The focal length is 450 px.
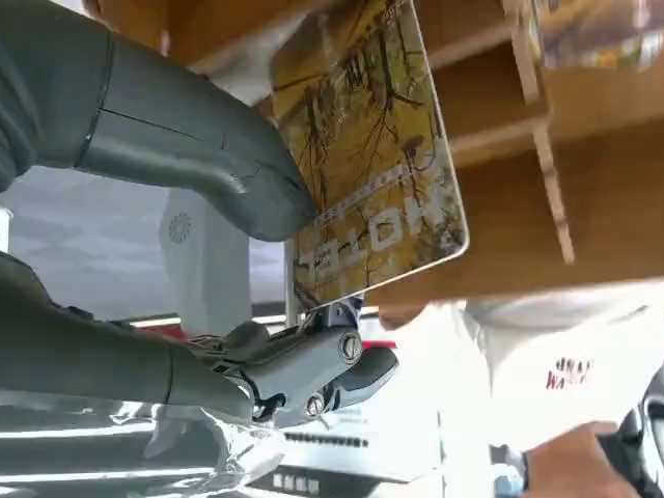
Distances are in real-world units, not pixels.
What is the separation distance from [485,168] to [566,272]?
0.06 metres

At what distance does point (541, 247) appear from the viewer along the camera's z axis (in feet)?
0.66

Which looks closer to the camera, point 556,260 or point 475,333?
point 556,260

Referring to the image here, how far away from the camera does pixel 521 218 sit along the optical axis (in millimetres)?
209

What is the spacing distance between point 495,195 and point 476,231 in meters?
0.02

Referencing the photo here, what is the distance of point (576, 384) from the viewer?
2.809ft

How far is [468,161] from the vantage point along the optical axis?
22.4 cm

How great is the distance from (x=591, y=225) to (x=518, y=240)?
0.095 ft

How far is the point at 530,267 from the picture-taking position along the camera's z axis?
20.2 centimetres

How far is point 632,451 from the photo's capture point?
1.58m

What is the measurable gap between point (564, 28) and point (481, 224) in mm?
88

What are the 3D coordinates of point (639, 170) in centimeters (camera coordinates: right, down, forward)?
(12.5, -3.2, 19.0)

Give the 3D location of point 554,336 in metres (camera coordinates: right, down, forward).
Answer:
(0.392, 0.155, 0.814)

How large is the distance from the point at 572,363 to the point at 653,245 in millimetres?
751

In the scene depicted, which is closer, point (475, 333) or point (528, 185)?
point (528, 185)

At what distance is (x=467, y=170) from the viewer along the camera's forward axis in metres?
0.23

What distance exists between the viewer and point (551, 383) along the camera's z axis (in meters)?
0.84

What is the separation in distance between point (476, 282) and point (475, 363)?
702 mm

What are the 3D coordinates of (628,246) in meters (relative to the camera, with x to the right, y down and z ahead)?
(0.119, -0.001, 0.186)

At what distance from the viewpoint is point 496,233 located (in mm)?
213
